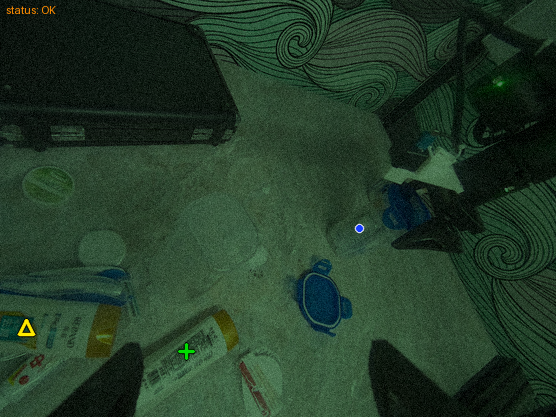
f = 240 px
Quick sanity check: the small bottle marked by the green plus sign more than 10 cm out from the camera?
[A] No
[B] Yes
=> [B] Yes
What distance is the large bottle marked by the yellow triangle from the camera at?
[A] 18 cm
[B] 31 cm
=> [A] 18 cm
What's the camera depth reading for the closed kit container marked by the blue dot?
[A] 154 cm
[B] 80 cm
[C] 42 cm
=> [C] 42 cm
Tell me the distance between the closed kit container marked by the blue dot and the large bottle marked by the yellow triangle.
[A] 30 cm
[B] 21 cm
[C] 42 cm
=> [C] 42 cm
